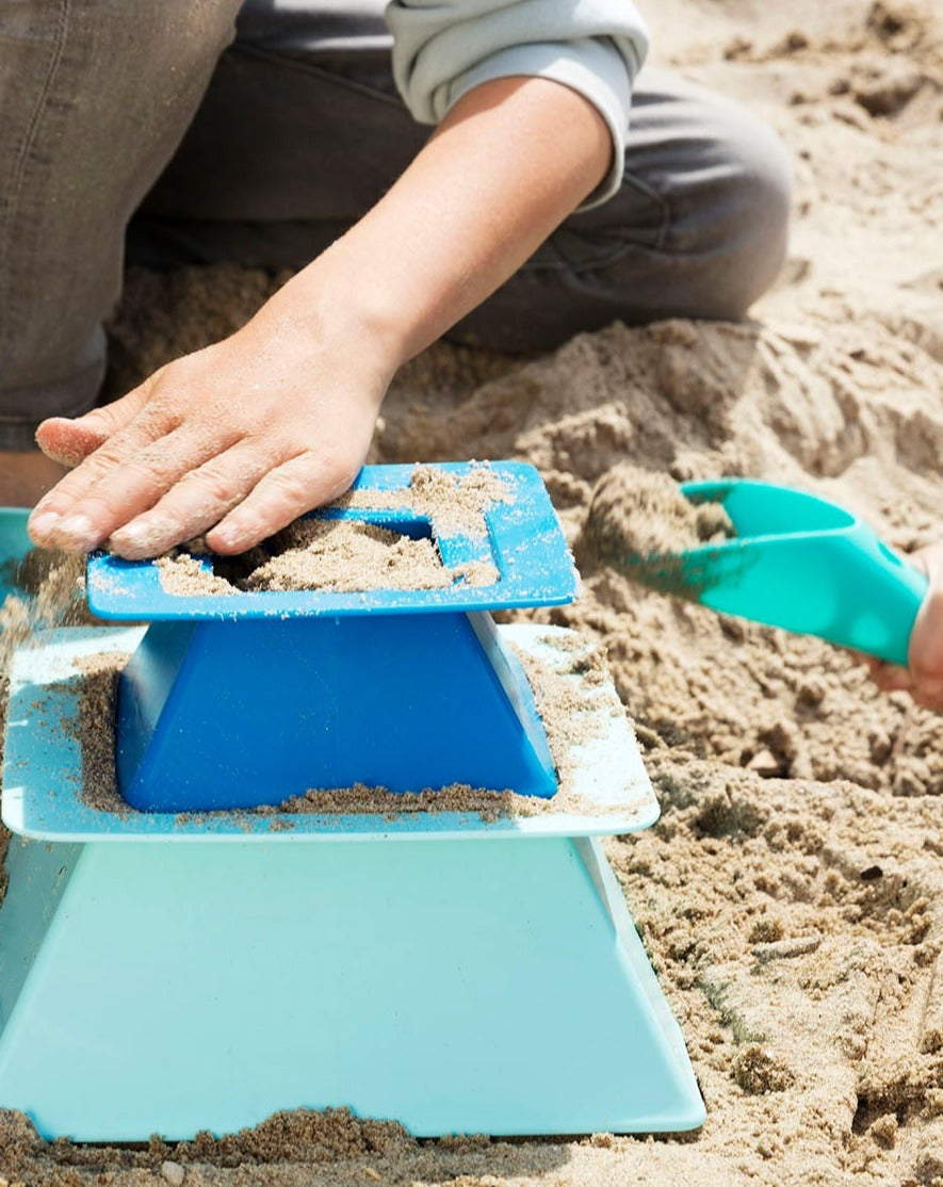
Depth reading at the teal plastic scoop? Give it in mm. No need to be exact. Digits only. 815
